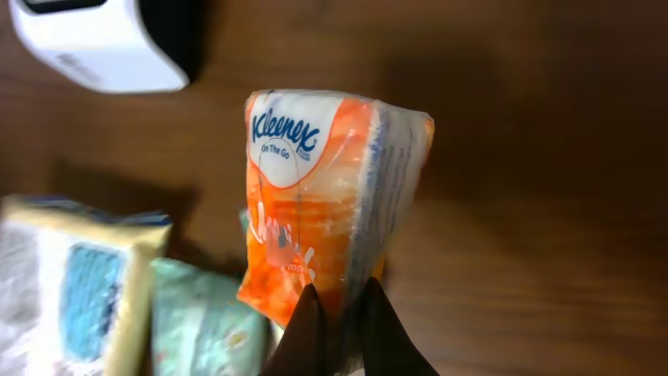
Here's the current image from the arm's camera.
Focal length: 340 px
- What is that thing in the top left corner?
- It's a blurry white and black object with rounded edges, only partly in view, so I can't tell exactly what it is.
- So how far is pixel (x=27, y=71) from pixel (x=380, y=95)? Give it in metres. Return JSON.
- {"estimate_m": 0.296}
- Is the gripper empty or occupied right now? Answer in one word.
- Occupied
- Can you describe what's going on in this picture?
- A dark gripper is holding an orange and white Kleenex packet above a brown surface. Blurry packets lie at the lower left, and part of a white and black object shows at the upper left. The right side of the surface looks empty.
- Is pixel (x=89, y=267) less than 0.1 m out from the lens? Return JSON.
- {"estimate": false}
